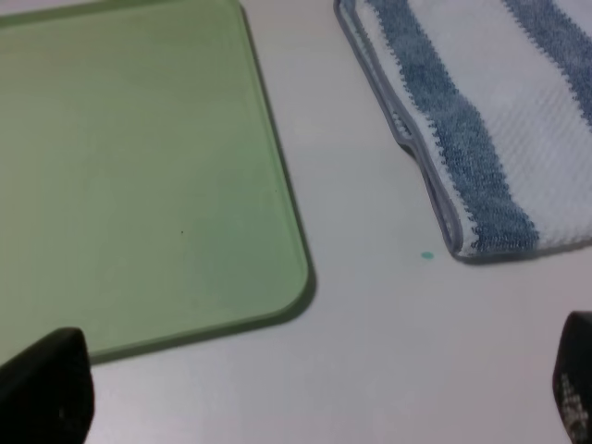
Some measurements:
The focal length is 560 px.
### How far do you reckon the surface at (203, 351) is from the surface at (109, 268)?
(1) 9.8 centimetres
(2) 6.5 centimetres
(1) 9.8 centimetres

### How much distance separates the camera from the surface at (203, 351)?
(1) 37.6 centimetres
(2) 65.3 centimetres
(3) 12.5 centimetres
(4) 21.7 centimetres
(1) 37.6 centimetres

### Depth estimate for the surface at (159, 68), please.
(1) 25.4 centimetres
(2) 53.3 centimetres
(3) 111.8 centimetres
(2) 53.3 centimetres

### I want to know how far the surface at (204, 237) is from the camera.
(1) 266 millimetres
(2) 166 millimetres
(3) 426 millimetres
(3) 426 millimetres

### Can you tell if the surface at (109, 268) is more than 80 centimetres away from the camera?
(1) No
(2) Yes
(1) No

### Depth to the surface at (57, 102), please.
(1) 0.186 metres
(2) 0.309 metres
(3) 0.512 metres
(3) 0.512 metres

